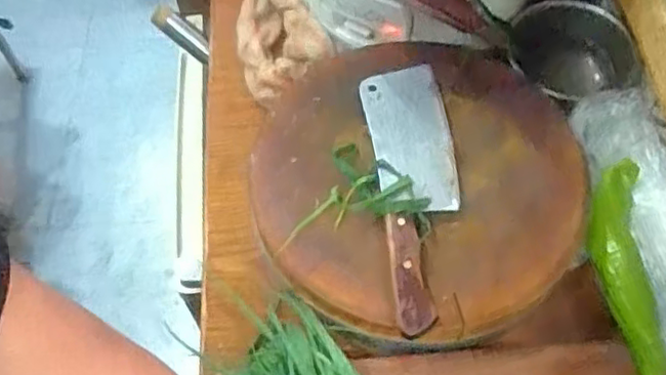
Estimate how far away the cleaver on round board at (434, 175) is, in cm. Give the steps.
Edges: (389, 71), (431, 324)
Physical size ≈ 22.7 cm
Size in the image = √((431 - 389)² + (324 - 71)²) = 256 px
Focal length ≈ 660 px
Distance = focal length × physical size / size in the image = 660 × 22.7 / 256 = 58.5 cm
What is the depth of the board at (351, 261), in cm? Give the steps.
Edges: (251, 196), (587, 196)
Physical size ≈ 31.1 cm
Size in the image = 587 - 251 = 336 px
Distance = focal length × physical size / size in the image = 660 × 31.1 / 336 = 61.1 cm
